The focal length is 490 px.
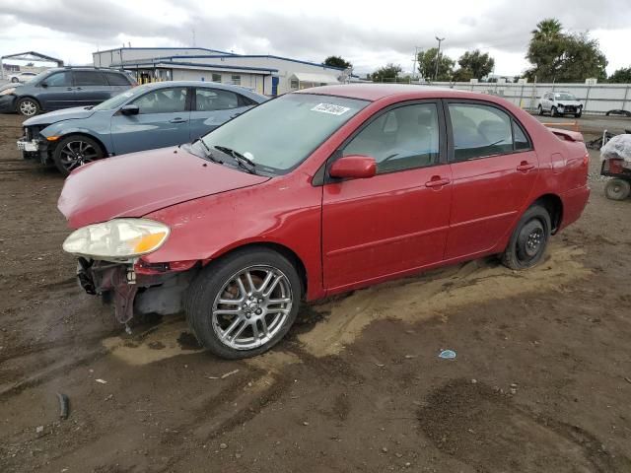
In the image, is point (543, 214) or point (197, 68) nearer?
point (543, 214)

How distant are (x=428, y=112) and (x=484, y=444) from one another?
240cm

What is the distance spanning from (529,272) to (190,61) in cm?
3947

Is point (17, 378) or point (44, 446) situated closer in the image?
point (44, 446)

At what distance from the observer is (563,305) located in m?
4.17

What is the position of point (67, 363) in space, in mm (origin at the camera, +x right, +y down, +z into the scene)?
(-1553, 793, 3070)

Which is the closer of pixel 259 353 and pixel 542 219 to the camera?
pixel 259 353

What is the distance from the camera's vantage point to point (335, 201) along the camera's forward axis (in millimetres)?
3227

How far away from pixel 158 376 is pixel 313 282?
1140mm

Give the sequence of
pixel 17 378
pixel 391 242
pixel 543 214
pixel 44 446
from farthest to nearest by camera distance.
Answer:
1. pixel 543 214
2. pixel 391 242
3. pixel 17 378
4. pixel 44 446

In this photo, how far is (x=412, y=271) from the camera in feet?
12.7

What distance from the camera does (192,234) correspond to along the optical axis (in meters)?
2.78

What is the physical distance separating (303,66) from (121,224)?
159 feet

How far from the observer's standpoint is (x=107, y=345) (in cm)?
326

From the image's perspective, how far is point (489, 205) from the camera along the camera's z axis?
4109mm

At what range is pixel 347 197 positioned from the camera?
327cm

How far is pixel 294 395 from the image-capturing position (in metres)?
2.85

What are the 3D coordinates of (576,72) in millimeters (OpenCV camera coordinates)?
(28756, -18101, 54062)

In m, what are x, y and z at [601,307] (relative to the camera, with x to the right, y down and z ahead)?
(2.43, 0.61, 4.17)

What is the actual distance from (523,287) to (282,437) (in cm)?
292

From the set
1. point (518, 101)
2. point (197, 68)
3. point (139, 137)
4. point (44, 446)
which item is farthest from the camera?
point (518, 101)

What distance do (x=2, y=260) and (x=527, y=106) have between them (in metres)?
43.3

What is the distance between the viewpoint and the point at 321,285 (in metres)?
3.39
